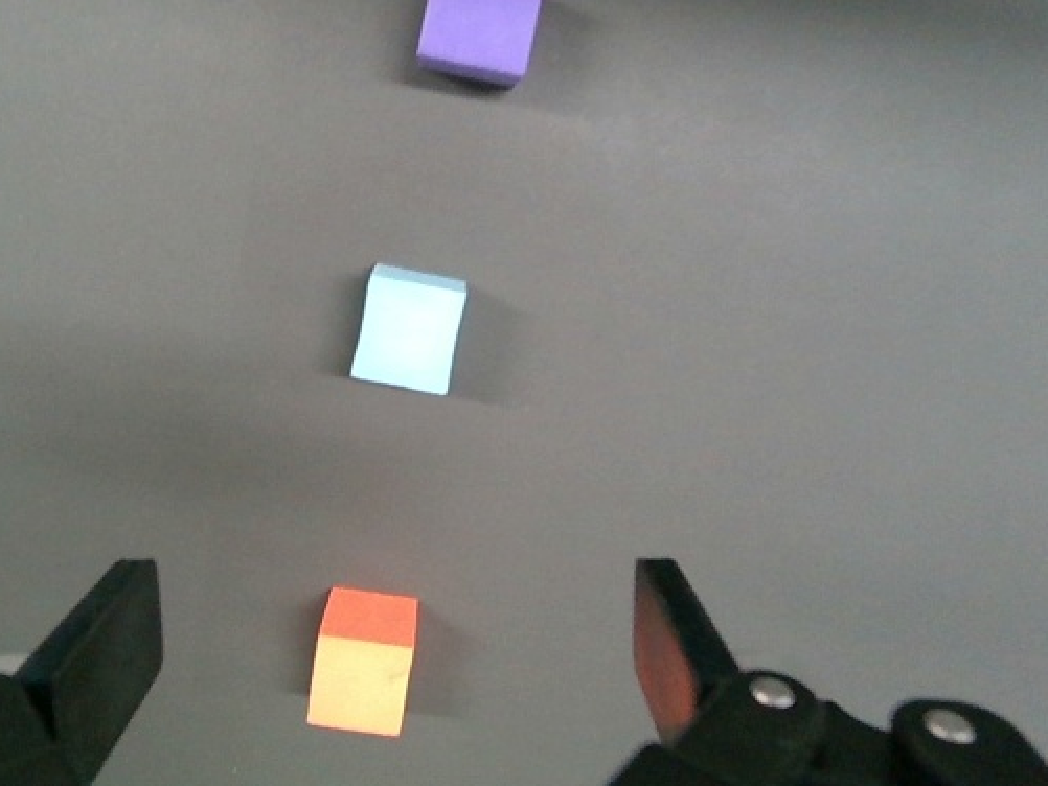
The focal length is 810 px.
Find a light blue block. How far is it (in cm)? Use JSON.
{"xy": [413, 308], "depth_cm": 47.1}
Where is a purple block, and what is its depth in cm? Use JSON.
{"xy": [482, 11], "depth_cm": 44.9}
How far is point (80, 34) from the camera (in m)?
0.511
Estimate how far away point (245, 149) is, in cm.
51.9
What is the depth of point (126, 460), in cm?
55.3
